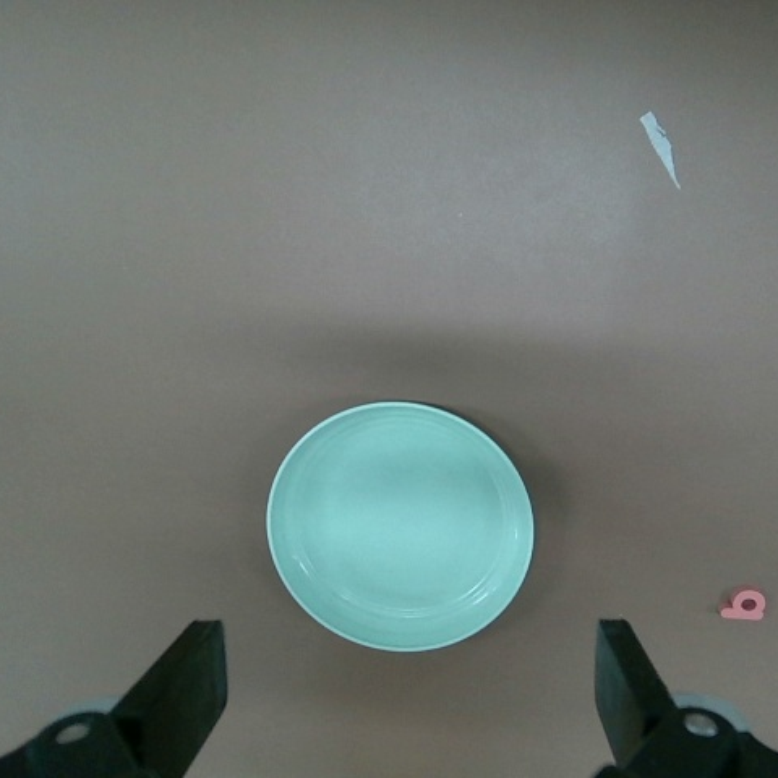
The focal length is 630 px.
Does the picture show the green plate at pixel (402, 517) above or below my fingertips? In the picture, the green plate at pixel (402, 517) is above the fingertips.
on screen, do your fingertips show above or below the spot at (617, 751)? In the frame, the fingertips are above the spot at (617, 751).
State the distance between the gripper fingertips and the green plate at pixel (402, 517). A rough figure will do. 32 centimeters in a straight line.
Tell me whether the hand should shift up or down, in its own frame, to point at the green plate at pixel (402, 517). Go down.
